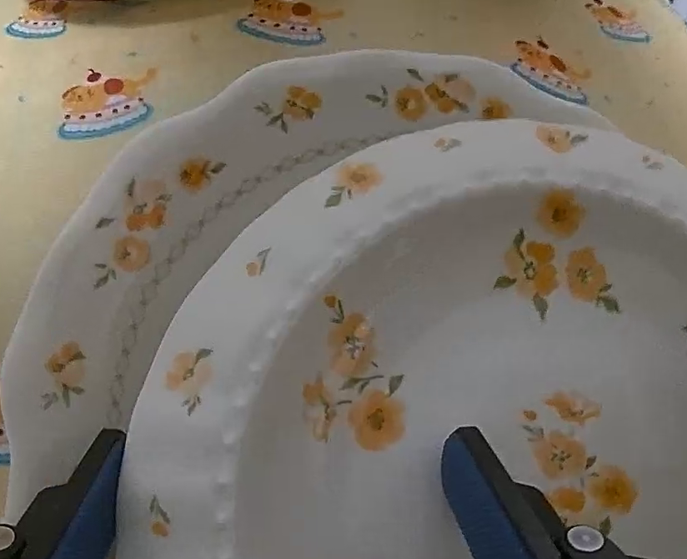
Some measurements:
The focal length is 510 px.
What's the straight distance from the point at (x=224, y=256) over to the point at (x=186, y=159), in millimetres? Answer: I get 33mm.
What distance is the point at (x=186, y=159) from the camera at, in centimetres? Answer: About 13cm.
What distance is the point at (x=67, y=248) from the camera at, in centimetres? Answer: About 11cm from the camera.
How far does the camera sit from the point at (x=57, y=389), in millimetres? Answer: Its depth is about 108mm.
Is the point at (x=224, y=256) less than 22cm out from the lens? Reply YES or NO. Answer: YES.
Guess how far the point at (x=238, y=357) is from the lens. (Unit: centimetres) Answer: Looks like 10cm.
